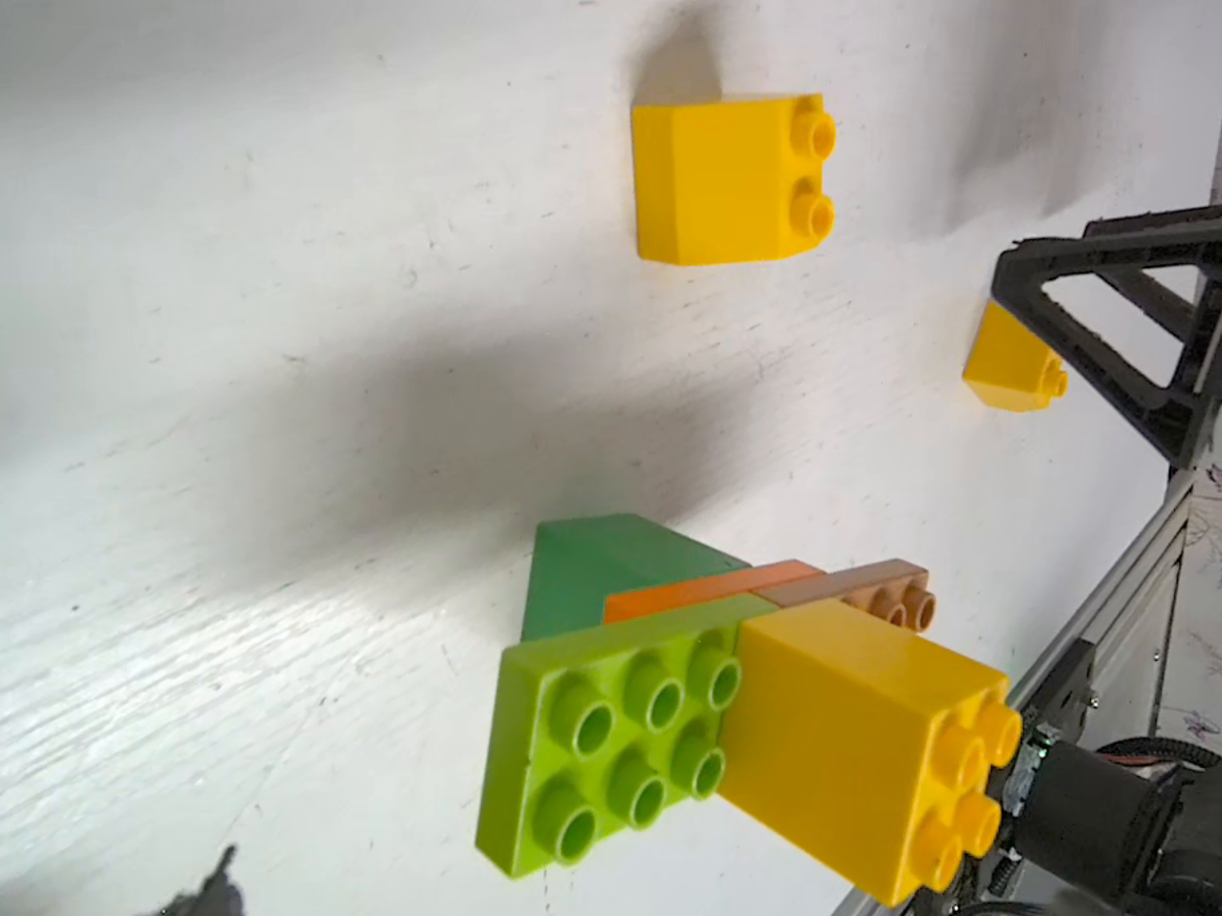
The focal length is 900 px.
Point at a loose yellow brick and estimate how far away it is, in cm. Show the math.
Position in the image: (729, 180)
Edge pixels: (635, 188), (823, 176)
Span in the image = sqrt((823 - 635)**2 + (188 - 176)**2) = 188 px
Actual span ~ 4.1 cm
Depth = focal length * actual span / span in the image = 900 * 4.1 / 188 = 19.6 cm
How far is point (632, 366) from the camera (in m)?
0.213
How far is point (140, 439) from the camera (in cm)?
13.8
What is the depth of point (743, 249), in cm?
19.7
